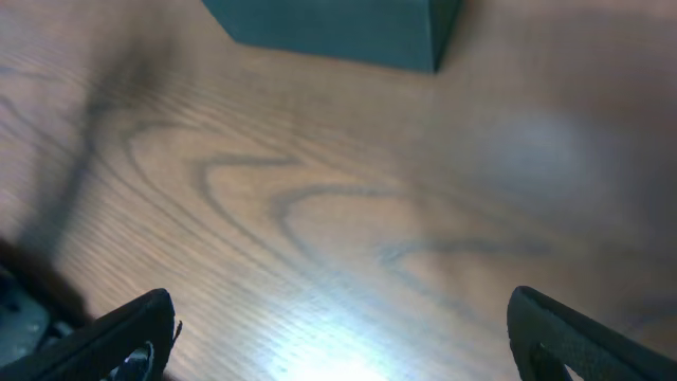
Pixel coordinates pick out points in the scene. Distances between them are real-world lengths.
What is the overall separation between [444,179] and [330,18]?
0.472ft

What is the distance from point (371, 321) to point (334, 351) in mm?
34

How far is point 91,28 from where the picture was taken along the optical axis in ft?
1.457

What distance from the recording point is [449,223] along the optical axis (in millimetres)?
242

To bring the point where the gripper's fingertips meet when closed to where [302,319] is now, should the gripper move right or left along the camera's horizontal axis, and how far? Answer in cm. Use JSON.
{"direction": "left", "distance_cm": 2.4}

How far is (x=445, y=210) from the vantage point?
9.64 inches

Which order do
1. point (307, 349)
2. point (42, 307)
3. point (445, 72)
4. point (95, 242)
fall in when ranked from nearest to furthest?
point (307, 349) → point (445, 72) → point (42, 307) → point (95, 242)

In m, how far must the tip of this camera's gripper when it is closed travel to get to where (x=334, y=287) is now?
0.163

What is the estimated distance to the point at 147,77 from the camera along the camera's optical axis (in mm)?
383

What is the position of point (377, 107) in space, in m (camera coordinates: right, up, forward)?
(0.035, 0.068, 0.285)

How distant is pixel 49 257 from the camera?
1.152ft

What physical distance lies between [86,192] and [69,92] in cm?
14.9

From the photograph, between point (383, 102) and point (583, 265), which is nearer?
point (583, 265)

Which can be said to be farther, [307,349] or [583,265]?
[307,349]

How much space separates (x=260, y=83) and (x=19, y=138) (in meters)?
0.336

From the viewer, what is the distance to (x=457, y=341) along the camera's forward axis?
0.220 metres

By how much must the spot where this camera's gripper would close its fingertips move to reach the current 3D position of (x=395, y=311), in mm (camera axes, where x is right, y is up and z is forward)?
(41, -50, 141)

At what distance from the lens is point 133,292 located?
307mm

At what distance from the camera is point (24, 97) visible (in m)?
0.444

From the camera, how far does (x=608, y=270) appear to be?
0.206 metres

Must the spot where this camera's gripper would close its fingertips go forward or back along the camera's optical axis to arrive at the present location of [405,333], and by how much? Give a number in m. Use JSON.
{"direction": "forward", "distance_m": 0.135}

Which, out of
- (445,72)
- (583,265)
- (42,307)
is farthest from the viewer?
(42,307)

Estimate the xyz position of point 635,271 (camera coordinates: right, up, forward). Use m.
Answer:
(0.179, -0.049, 0.202)

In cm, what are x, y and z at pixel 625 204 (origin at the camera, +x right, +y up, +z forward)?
(18.2, -1.0, 21.3)

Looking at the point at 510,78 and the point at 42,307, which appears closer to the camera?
the point at 510,78

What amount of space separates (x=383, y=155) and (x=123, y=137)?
285 millimetres

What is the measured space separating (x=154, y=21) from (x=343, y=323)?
40.5 centimetres
